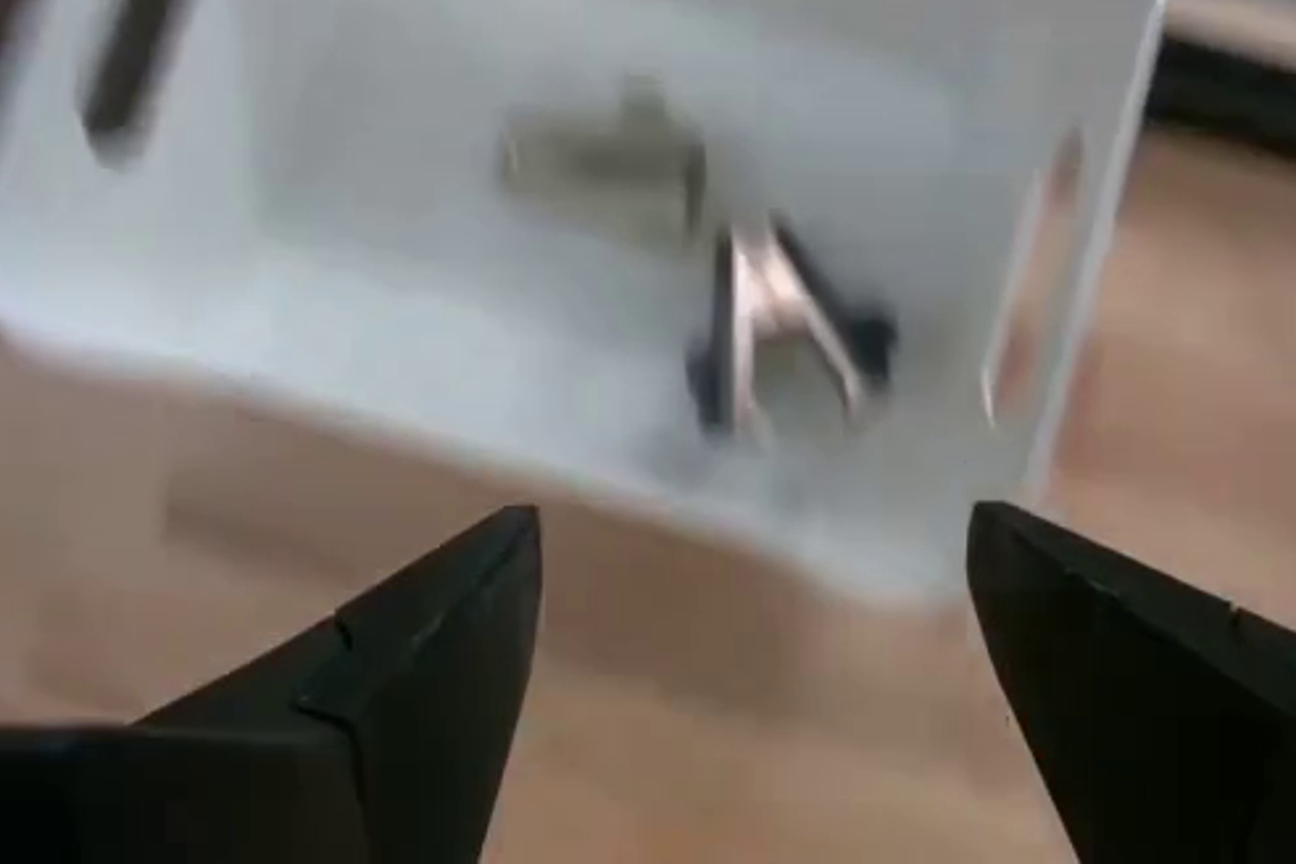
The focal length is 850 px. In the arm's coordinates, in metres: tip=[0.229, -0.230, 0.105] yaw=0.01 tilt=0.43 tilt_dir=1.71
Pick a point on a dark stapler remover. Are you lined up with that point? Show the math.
Dark stapler remover: pixel (746, 312)
Spot straight below the gripper: (759, 492)
Gap right in the picture ≈ -0.004 m
Gap up in the picture ≈ 0.045 m
Picture right, in the arm's axes = (cos(yaw), sin(yaw)) = (cos(0.01), sin(0.01)) = (1.000, 0.010)
Picture up, in the arm's axes = (-sin(yaw), cos(yaw)) = (-0.010, 1.000)
Move = gap right * picture right + gap up * picture up = -0.004 * (1.000, 0.010) + 0.045 * (-0.010, 1.000) = (-0.004, 0.045) m
New position = tip + move = (0.229, -0.230) + (-0.004, 0.045) = (0.225, -0.185) m
Length of the move = sqrt((-0.004)^2 + 0.045^2) = 0.045 m
Lined up (within 0.02 m)? 0.045 >= 0.02, so no
